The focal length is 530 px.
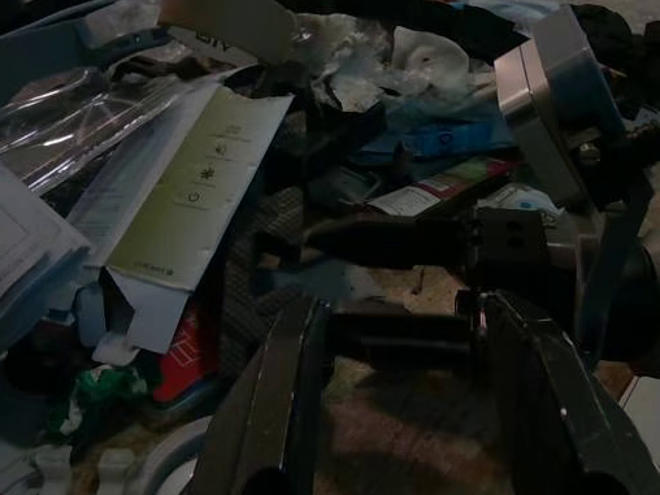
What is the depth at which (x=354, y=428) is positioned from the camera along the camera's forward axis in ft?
0.712

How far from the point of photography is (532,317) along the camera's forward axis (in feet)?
0.294

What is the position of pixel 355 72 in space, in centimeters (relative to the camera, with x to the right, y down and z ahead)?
(1.7, -11.5, 34.8)

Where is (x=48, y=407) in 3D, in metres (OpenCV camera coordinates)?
(-0.104, 0.059, 0.204)

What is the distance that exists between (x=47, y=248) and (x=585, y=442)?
0.575 feet

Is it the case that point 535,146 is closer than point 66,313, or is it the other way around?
point 535,146

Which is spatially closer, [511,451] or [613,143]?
[511,451]

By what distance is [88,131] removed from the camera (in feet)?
0.851

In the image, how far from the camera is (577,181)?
15.9 centimetres

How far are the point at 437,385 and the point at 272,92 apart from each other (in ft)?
0.589

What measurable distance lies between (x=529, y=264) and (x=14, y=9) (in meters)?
0.323

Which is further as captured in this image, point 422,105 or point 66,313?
point 422,105

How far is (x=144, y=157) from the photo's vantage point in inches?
10.29

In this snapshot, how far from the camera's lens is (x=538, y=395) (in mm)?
78

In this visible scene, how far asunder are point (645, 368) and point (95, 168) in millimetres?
253

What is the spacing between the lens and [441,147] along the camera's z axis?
38.0 cm

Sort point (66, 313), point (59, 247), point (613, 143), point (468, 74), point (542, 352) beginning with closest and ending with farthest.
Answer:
point (542, 352) → point (613, 143) → point (59, 247) → point (66, 313) → point (468, 74)

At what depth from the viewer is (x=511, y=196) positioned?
33.6cm

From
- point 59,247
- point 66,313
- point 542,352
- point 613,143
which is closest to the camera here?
point 542,352

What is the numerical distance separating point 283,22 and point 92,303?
0.196 metres

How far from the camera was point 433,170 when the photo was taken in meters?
0.381

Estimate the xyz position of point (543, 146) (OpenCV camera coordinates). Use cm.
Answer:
(6.5, -3.1, 15.7)
